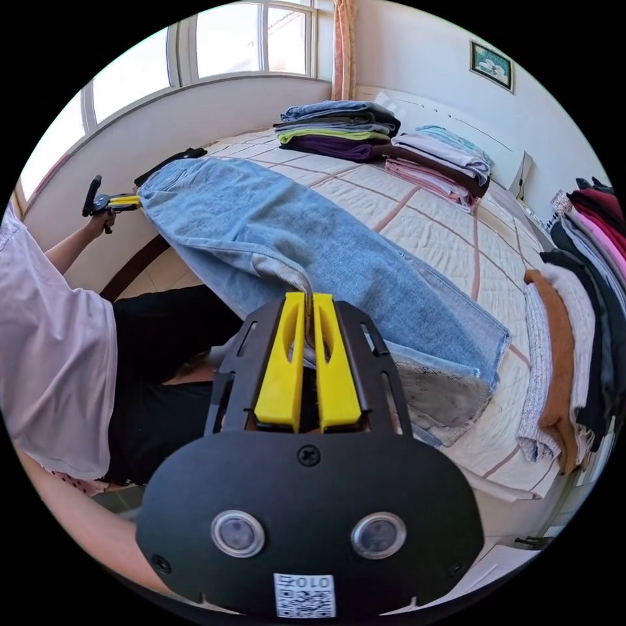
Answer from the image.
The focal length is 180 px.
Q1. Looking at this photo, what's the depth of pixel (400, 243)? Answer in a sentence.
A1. The range from the camera to pixel (400, 243) is 28.6 centimeters.

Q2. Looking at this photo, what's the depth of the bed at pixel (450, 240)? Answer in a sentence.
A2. The range from the camera to the bed at pixel (450, 240) is 30.7 centimeters.

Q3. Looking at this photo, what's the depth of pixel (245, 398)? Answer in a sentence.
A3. The range from the camera to pixel (245, 398) is 6.2 centimeters.

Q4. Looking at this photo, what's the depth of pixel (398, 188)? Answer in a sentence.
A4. The range from the camera to pixel (398, 188) is 41.0 centimeters.

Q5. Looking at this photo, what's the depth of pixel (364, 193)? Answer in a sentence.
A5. The range from the camera to pixel (364, 193) is 37.4 centimeters.

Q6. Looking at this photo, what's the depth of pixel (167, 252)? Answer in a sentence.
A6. The range from the camera to pixel (167, 252) is 121.7 centimeters.

